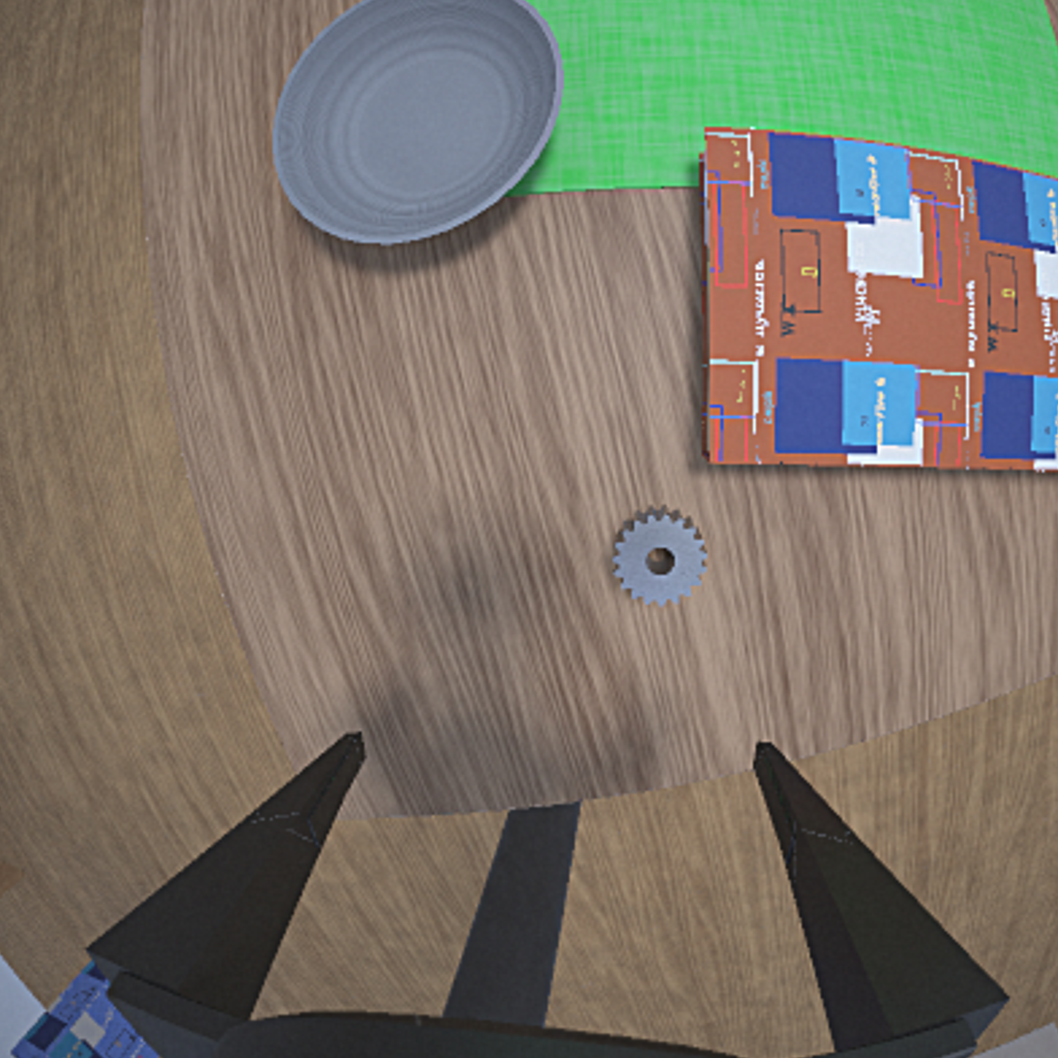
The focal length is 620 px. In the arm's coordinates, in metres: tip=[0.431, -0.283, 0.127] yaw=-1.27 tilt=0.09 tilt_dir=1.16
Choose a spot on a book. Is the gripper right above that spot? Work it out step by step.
Book: pixel (900, 309)
Where the gripper would land: (595, 590)
Offset right in the picture ≈ 0.117 m
Offset up in the picture ≈ 0.120 m
Picture right, in the arm's axes = (cos(yaw), sin(yaw)) = (cos(-1.27), sin(-1.27)) = (0.296, -0.955)
Picture up, in the arm's axes = (-sin(yaw), cos(yaw)) = (0.955, 0.296)
Move = offset right × picture right + offset up × picture up = 0.117 × (0.296, -0.955) + 0.120 × (0.955, 0.296) = (0.149, -0.076) m
New position = tip + move = (0.431, -0.283) + (0.149, -0.076) = (0.580, -0.359) m
Length of the move = √(0.149² + (-0.076)²) = 0.167 m
Lined up (within 0.02 m)? 0.167 ≥ 0.02, so no
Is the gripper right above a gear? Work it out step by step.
Gear: pixel (662, 570)
Where the gripper would land: (595, 590)
Offset right in the picture ≈ 0.028 m
Offset up in the picture ≈ 0.014 m
Picture right, in the arm's axes = (cos(yaw), sin(yaw)) = (cos(-1.27), sin(-1.27)) = (0.296, -0.955)
Picture up, in the arm's axes = (-sin(yaw), cos(yaw)) = (0.955, 0.296)
Move = offset right × picture right + offset up × picture up = 0.028 × (0.296, -0.955) + 0.014 × (0.955, 0.296) = (0.022, -0.023) m
New position = tip + move = (0.431, -0.283) + (0.022, -0.023) = (0.453, -0.306) m
Length of the move = √(0.022² + (-0.023)²) = 0.032 m
Lined up (within 0.02 m)? 0.032 ≥ 0.02, so no
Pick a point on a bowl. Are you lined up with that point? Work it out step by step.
Bowl: pixel (416, 109)
Where the gripper would land: (595, 590)
Offset right in the picture ≈ -0.079 m
Offset up in the picture ≈ 0.215 m
Picture right, in the arm's axes = (cos(yaw), sin(yaw)) = (cos(-1.27), sin(-1.27)) = (0.296, -0.955)
Picture up, in the arm's axes = (-sin(yaw), cos(yaw)) = (0.955, 0.296)
Move = offset right × picture right + offset up × picture up = -0.079 × (0.296, -0.955) + 0.215 × (0.955, 0.296) = (0.182, 0.139) m
New position = tip + move = (0.431, -0.283) + (0.182, 0.139) = (0.613, -0.144) m
Length of the move = √(0.182² + 0.139²) = 0.229 m
Lined up (within 0.02 m)? 0.229 ≥ 0.02, so no
